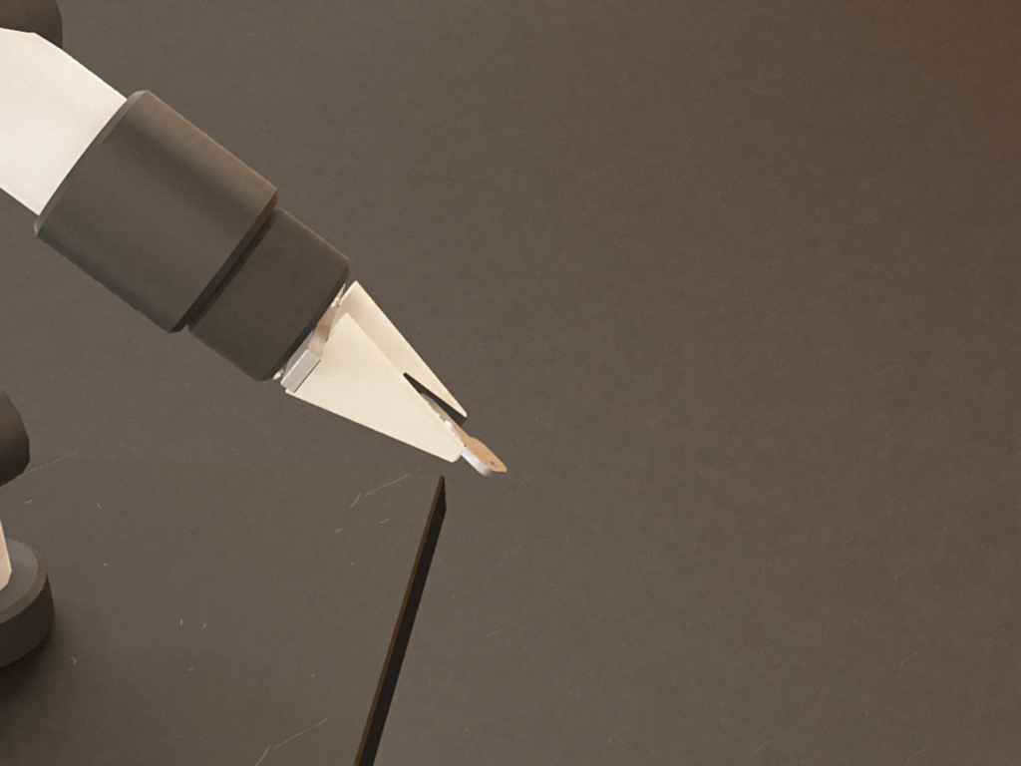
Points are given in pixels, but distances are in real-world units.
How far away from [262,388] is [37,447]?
31.7 centimetres

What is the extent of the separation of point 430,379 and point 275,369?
67mm

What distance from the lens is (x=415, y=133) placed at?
10.768ft

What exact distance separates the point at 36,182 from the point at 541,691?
143.8cm

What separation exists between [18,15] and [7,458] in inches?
14.40

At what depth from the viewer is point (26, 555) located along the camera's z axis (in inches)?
39.19

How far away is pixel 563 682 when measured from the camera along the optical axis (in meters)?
2.00

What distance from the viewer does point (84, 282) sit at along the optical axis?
283.6 cm

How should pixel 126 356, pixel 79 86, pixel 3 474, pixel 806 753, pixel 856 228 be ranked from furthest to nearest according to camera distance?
pixel 856 228, pixel 126 356, pixel 806 753, pixel 3 474, pixel 79 86

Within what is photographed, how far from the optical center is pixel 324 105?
11.177 feet

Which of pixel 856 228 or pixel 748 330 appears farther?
pixel 856 228

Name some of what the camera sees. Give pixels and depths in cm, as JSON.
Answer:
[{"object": "key", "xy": [472, 446], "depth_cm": 66.8}]

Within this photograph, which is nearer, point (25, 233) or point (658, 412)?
point (658, 412)

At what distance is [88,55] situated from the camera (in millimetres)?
3669

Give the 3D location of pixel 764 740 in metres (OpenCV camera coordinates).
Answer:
(0.266, 0.375, 1.909)

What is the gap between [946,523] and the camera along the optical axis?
222.3 centimetres

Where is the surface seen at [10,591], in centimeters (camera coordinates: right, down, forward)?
(-26.6, 11.1, 96.8)

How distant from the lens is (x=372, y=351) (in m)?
0.64
